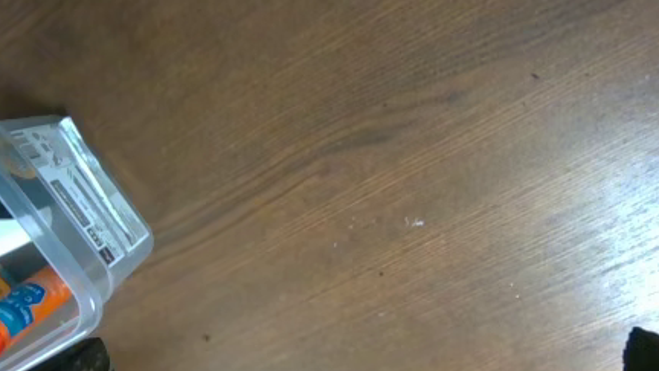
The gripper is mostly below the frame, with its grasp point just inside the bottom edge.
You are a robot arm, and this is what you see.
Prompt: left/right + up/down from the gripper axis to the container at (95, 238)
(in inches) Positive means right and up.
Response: [-5.7, -2.9]

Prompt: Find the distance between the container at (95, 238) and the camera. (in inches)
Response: 11.0

